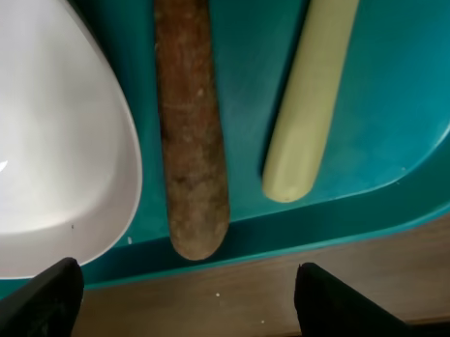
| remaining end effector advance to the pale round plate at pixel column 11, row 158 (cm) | 5 |
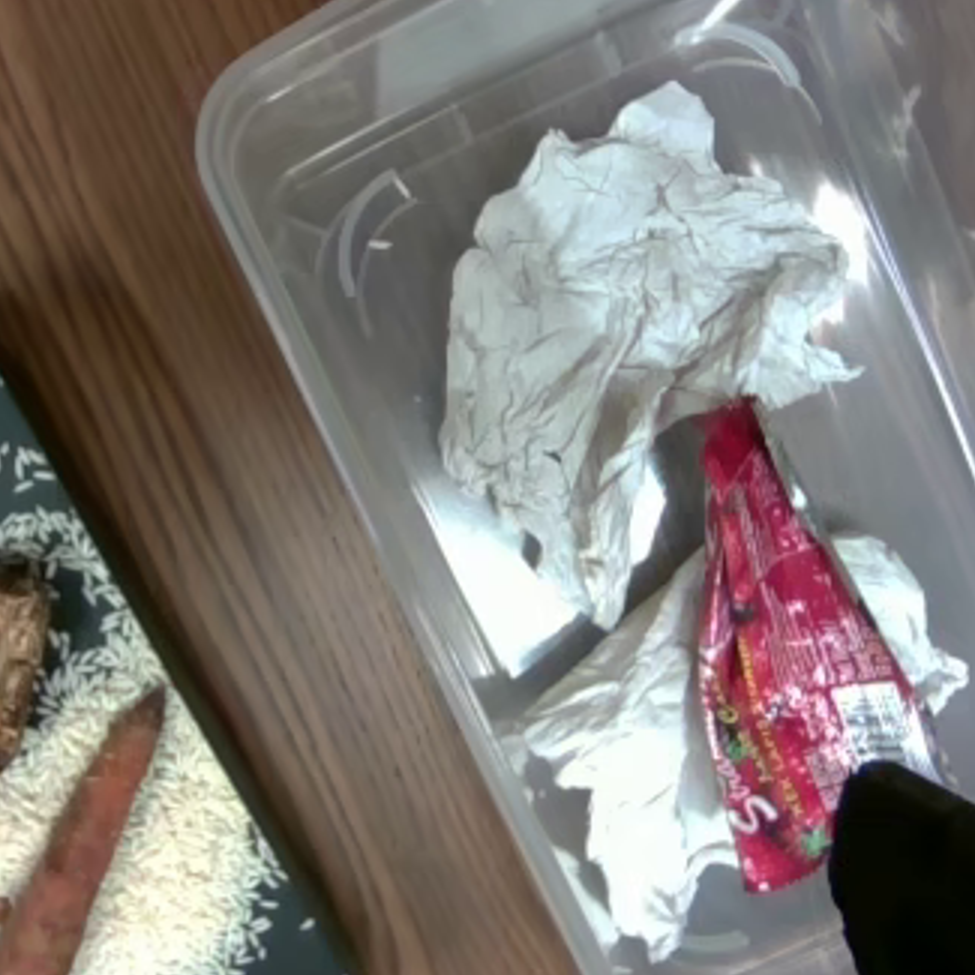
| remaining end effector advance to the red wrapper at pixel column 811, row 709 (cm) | 14 |
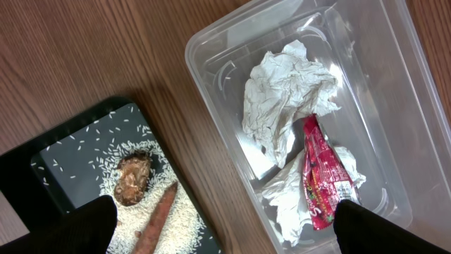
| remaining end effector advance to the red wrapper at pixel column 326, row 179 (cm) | 15 |
